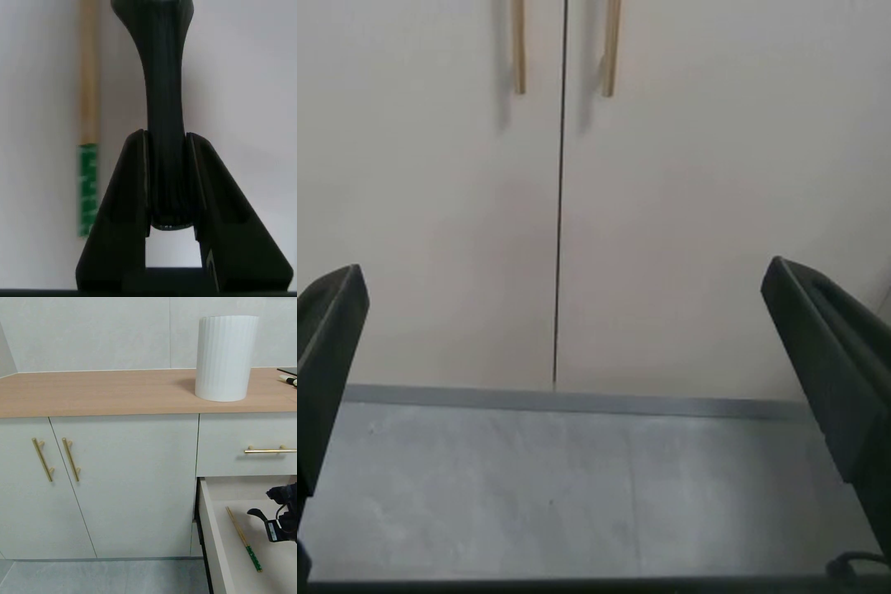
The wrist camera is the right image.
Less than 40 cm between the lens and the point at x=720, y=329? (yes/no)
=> no
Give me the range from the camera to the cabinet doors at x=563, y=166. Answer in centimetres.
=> About 54.5 cm from the camera.
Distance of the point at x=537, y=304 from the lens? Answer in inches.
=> About 26.4 in.
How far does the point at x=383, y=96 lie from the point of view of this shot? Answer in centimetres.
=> 48.6 cm or so.
